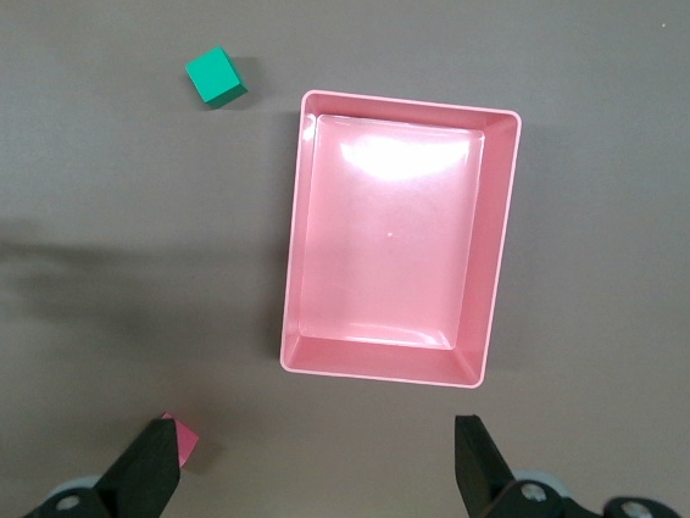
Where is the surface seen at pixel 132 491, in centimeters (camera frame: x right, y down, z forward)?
(-5.4, 5.9, 12.0)

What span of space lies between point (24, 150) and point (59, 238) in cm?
12.2

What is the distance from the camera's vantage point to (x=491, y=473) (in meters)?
0.115

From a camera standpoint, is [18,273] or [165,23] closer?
[165,23]

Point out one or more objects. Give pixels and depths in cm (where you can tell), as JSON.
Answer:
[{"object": "green cube", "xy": [217, 78], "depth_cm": 55.7}, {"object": "red cube", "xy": [184, 443]}, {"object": "tray", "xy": [298, 245], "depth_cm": 57.6}]

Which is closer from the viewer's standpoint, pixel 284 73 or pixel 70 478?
pixel 284 73

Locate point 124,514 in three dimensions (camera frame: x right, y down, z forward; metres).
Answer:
(-0.054, 0.063, 0.116)

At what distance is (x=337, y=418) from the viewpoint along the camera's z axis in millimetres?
683

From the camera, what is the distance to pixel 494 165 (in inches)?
22.82

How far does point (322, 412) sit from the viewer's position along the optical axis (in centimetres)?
68.1

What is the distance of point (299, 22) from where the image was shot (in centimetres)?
59.1

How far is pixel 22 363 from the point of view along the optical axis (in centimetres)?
67.0

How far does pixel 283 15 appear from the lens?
1.935 feet

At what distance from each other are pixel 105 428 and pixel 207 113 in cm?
47.4

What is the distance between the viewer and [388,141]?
61.5 cm

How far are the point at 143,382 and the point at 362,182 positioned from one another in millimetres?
420

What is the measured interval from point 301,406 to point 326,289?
17.6 centimetres

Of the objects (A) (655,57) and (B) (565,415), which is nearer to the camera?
(A) (655,57)
